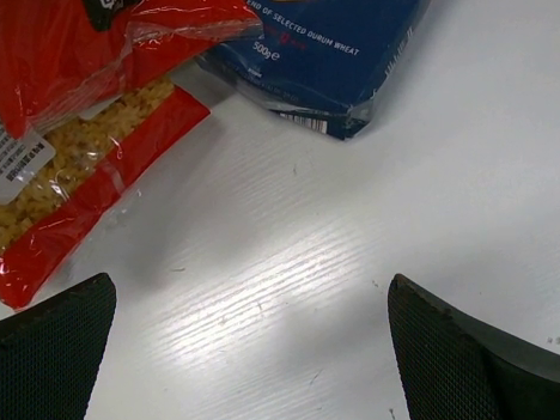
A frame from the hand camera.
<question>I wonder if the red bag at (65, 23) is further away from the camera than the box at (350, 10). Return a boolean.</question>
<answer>False</answer>
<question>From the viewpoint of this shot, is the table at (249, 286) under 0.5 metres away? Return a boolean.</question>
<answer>True</answer>
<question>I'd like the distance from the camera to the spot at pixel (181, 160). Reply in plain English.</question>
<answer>Measured from the camera, the spot at pixel (181, 160) is 0.369 metres away.</answer>
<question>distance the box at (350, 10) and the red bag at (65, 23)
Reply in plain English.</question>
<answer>The Euclidean distance from the box at (350, 10) to the red bag at (65, 23) measures 0.169 metres.</answer>
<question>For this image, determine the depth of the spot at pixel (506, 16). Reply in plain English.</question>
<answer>From the viewpoint of this photo, the spot at pixel (506, 16) is 0.355 metres away.</answer>
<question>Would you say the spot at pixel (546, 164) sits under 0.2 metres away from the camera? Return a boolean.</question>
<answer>False</answer>
